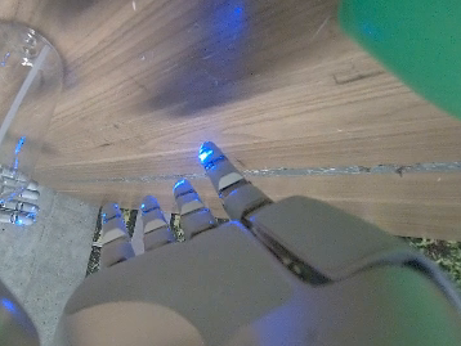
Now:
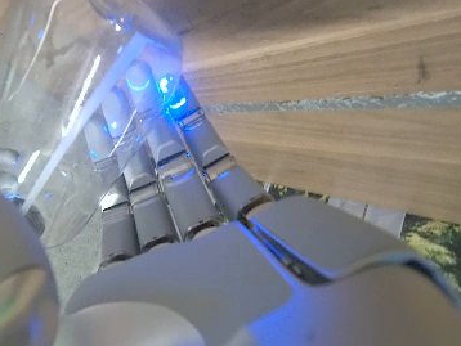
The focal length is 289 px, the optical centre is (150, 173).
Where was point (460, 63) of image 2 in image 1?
[254, 160]
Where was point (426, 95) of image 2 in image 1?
[252, 171]
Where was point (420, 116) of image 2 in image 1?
[256, 180]
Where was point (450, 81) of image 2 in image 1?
[256, 166]
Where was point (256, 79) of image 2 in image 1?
[161, 165]
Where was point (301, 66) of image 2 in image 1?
[182, 160]
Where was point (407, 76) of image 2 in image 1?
[236, 164]
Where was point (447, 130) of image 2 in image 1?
[274, 185]
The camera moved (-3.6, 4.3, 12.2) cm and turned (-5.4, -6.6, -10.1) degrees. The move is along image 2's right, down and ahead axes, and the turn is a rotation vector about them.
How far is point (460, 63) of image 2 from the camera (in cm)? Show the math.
Same point in image 1: (254, 160)
Lens distortion: small, but non-square pixels can throw off triangulation
Depth by eye ≈ 17.4 cm
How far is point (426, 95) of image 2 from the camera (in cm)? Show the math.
Same point in image 1: (252, 171)
Lens distortion: small, but non-square pixels can throw off triangulation
Depth by eye ≈ 20.6 cm
